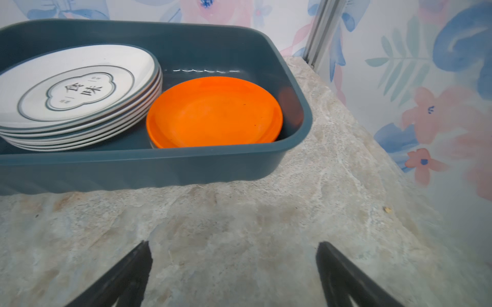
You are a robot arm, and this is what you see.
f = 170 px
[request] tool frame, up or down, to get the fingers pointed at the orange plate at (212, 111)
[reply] Up.
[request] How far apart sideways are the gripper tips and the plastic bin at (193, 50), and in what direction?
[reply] Left by 73 mm.
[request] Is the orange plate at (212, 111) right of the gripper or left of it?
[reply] Left.
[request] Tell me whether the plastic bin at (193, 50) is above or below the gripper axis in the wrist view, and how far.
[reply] Up by 104 mm.
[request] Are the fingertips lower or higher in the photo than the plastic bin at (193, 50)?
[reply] Lower.
